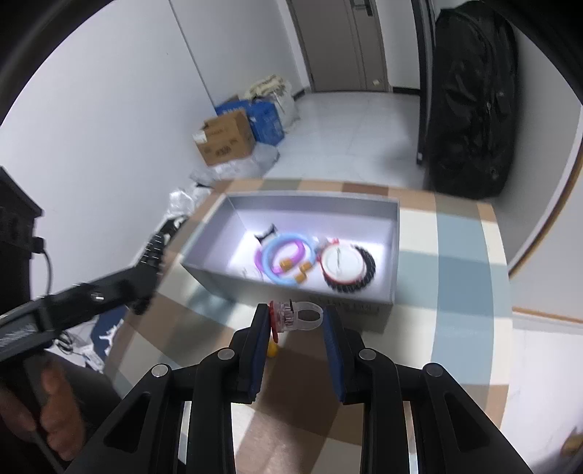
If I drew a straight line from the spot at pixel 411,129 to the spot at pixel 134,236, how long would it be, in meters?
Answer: 1.721 m
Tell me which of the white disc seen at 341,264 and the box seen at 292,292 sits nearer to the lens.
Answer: the box
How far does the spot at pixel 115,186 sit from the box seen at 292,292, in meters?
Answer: 1.023 m
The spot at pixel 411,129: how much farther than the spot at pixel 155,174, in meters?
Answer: 0.289 m
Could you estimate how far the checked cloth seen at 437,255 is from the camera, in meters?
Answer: 0.202 m
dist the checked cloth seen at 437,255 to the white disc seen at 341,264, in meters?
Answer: 0.105 m
